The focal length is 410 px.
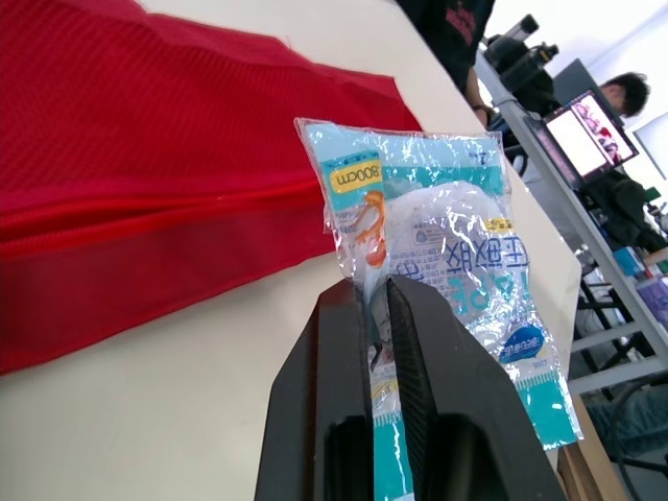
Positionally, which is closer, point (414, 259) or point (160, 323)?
point (414, 259)

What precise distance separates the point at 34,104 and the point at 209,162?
0.226 ft

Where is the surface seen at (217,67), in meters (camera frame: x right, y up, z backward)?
(-0.067, 0.105, -0.231)

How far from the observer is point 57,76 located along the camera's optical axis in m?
0.160

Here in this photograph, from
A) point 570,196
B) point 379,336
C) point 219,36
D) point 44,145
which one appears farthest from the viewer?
point 570,196

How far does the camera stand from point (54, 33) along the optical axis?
167 mm

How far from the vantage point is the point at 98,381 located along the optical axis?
0.425ft

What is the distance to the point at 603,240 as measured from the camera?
3.493ft

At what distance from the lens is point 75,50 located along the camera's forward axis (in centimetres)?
16.9

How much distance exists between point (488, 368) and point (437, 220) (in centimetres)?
5.5

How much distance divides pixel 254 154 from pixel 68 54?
0.294 feet

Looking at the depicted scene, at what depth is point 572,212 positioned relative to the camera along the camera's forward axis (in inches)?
42.22

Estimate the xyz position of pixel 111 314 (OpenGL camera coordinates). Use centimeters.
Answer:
(-7.8, -2.2, -14.1)

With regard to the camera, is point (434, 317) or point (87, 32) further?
point (87, 32)

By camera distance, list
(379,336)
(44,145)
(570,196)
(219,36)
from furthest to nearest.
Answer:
(570,196)
(219,36)
(44,145)
(379,336)

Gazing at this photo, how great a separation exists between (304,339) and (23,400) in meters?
0.095

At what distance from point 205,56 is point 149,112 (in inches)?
2.61

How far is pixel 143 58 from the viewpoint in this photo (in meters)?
0.194

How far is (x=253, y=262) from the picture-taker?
194 mm

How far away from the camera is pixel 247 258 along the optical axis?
7.54 inches

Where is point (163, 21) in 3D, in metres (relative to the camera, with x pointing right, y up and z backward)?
(-0.095, 0.127, -0.222)

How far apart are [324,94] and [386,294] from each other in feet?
0.806

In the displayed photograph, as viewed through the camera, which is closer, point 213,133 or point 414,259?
point 414,259
